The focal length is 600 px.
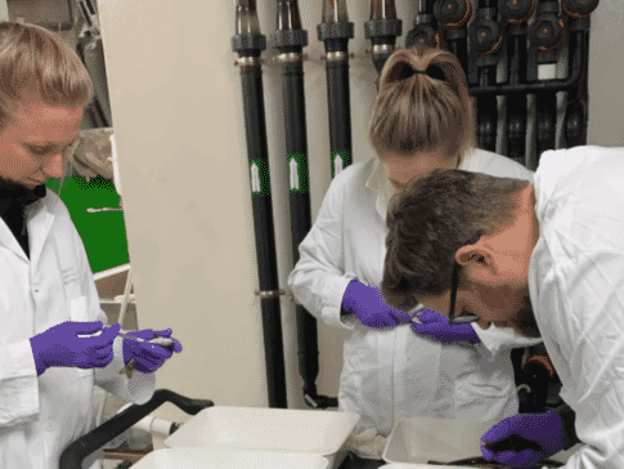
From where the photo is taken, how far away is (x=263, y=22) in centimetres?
203

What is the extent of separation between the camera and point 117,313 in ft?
11.8

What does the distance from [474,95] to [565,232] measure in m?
1.22

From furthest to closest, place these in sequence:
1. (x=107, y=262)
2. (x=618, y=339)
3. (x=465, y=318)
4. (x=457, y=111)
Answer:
(x=107, y=262) → (x=457, y=111) → (x=465, y=318) → (x=618, y=339)

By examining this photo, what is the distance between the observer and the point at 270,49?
204cm

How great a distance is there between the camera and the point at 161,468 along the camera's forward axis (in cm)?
112

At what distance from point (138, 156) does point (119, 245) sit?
205 centimetres

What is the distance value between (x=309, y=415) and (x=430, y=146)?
64 cm

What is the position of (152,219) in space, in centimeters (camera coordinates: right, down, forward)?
(-61, -6, 226)

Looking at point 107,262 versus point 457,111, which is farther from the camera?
point 107,262

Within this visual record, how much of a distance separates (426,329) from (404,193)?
0.61 metres

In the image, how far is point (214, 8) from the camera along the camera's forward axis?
205 centimetres

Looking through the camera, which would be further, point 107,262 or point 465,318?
point 107,262

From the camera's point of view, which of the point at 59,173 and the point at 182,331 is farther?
the point at 182,331

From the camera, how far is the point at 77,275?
1.27 metres

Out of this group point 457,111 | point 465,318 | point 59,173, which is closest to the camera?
point 465,318

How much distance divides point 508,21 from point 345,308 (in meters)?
0.95

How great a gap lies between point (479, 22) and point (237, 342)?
1397 millimetres

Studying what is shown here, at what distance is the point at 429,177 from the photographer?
883mm

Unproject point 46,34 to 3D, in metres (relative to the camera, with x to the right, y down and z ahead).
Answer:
(-0.48, -0.36, 1.08)

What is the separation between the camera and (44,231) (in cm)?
121

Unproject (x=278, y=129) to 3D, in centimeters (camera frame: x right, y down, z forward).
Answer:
(-12, -37, 210)

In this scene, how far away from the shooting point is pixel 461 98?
1.37m
